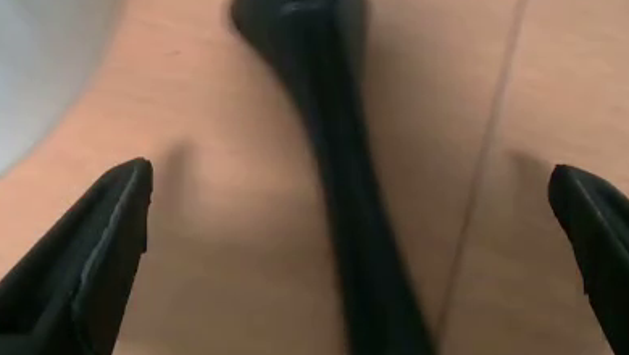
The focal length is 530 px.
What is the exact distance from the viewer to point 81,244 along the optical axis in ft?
0.297

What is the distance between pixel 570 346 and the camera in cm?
14.7

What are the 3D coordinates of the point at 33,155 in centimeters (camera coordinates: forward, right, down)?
(17.0, -9.1, -0.7)

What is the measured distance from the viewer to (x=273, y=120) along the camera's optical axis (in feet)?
0.569

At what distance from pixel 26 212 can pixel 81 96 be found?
43 mm

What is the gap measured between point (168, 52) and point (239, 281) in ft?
0.280

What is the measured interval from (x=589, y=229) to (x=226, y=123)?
0.112 meters

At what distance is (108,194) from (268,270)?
0.063 m

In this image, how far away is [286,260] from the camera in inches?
6.18

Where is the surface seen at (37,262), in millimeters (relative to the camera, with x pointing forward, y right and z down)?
(83, -44, 13)

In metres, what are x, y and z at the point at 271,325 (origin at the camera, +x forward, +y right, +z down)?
(0.148, -0.012, 0.042)

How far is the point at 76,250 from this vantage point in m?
0.089

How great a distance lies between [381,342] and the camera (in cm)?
13.8

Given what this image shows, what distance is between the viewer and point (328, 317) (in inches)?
5.91

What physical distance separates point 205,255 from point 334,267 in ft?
0.126

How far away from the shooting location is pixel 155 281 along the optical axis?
153 mm

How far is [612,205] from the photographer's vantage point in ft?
0.338
